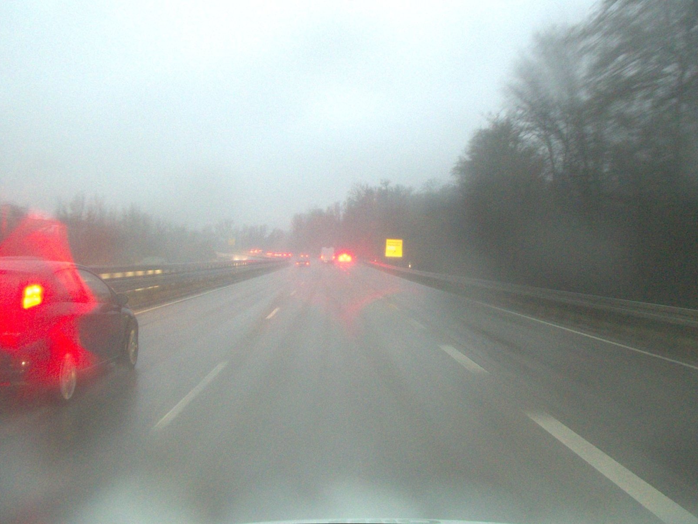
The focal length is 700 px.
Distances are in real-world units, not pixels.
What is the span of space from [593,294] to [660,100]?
1197 centimetres

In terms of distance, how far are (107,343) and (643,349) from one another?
9651 mm

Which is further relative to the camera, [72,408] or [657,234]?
[657,234]

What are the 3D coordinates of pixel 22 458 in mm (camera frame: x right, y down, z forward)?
(-2471, 1417, 5332)

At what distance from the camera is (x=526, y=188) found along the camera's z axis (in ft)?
121

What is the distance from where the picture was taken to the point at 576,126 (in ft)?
78.6

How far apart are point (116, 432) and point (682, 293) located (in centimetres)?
2310

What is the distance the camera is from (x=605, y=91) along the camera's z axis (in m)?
20.9

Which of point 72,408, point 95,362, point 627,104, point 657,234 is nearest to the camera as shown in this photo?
point 72,408

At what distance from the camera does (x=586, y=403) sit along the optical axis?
784cm

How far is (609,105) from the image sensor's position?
21597mm

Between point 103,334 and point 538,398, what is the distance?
5155mm

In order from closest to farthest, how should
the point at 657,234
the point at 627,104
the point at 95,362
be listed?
the point at 95,362 < the point at 627,104 < the point at 657,234

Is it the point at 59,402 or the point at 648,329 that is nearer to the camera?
the point at 59,402

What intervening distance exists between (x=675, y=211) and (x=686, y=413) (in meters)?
14.6

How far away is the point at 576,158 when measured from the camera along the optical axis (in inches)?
1009

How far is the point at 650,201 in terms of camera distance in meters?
22.2

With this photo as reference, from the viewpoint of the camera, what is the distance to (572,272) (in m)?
32.1

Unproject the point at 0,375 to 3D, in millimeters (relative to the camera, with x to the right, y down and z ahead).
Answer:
(-2821, 875, 5700)

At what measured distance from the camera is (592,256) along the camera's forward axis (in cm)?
2907

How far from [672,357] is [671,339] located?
7.70 ft

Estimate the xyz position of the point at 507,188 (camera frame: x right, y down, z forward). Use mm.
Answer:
(8484, -3726, 37693)

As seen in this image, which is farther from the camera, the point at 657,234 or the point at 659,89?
the point at 657,234
